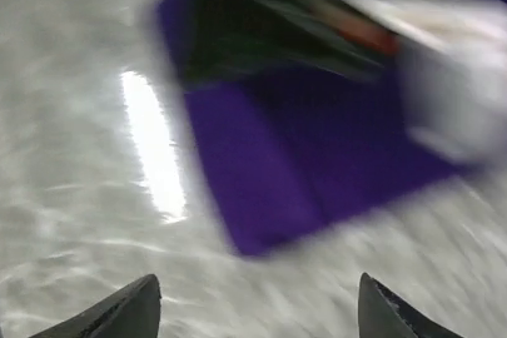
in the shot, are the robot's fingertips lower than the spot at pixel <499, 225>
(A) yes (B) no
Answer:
(A)
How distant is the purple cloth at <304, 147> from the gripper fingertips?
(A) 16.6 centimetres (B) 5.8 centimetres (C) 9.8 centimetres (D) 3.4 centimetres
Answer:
(A)
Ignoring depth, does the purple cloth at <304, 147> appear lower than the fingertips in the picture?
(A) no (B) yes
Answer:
(A)
